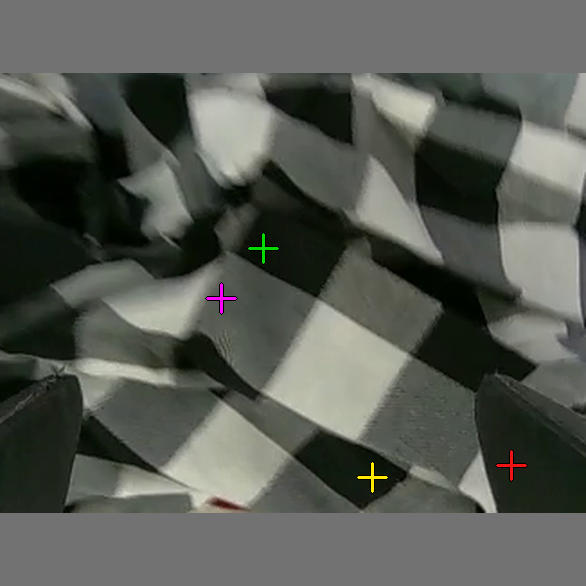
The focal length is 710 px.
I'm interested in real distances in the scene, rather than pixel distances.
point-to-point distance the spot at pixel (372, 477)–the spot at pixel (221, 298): 10.1 centimetres.
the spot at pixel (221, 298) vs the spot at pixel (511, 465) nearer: The spot at pixel (511, 465).
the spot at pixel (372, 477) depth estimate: 29.6 centimetres.
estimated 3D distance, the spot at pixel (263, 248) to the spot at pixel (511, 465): 15.9 centimetres.
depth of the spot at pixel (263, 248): 27.0 centimetres.
